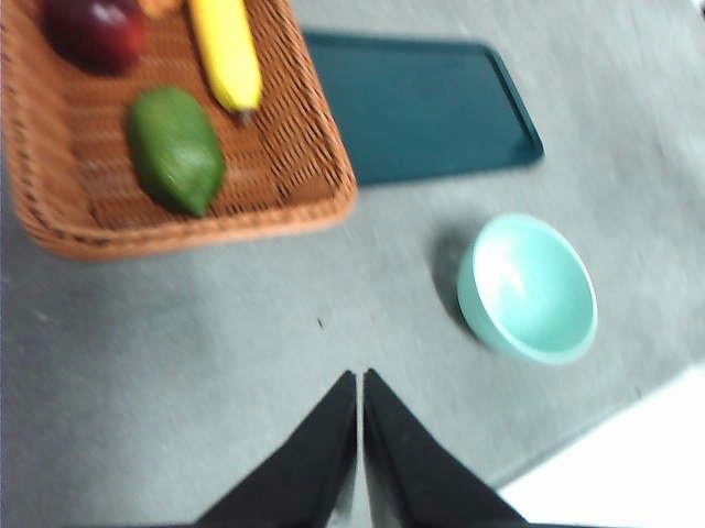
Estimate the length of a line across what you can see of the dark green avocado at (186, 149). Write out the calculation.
Actual span ≈ 5.4 cm
Edge pixels: (133, 167), (217, 139)
Apparent span = √((217 − 133)² + (167 − 139)²) = 89 px
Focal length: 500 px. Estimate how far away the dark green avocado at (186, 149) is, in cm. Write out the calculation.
Depth = focal length × actual span / apparent span = 500 × 5.4 / 89 = 30.3 cm
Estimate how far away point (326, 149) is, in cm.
35.5
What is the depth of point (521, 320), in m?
0.441
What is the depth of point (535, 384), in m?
0.430
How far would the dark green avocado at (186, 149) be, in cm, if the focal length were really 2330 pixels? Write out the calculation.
Depth = focal length × actual span / apparent span = 2330 × 5.4 / 89 = 141.4 cm
